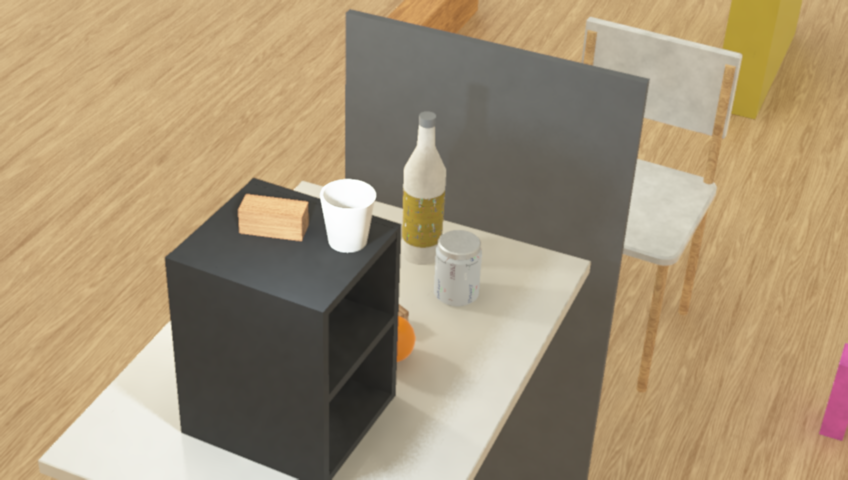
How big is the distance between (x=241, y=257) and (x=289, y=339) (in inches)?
5.55

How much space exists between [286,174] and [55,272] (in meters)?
0.854

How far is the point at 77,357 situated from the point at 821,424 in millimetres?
2020

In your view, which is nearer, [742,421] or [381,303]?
[381,303]

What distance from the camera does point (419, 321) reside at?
2377mm

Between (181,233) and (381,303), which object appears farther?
(181,233)

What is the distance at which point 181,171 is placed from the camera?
4451mm

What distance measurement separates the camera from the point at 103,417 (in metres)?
2.151

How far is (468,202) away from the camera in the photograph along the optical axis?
286.5cm

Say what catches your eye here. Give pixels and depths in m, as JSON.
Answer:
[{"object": "bottle", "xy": [423, 197], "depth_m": 2.422}, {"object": "block", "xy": [273, 217], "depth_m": 1.954}]

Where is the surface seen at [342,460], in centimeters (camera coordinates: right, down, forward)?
(-12.6, 34.1, 207.8)

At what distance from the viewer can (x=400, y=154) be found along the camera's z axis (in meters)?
2.870

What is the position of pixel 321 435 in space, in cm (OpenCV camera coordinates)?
(-15.1, 28.8, 197.7)

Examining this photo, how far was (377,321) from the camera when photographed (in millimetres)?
2088

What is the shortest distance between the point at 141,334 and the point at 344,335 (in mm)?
1844

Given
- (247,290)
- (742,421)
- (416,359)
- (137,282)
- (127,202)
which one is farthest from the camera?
(127,202)

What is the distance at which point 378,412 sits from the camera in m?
2.166

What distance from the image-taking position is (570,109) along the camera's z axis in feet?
8.660
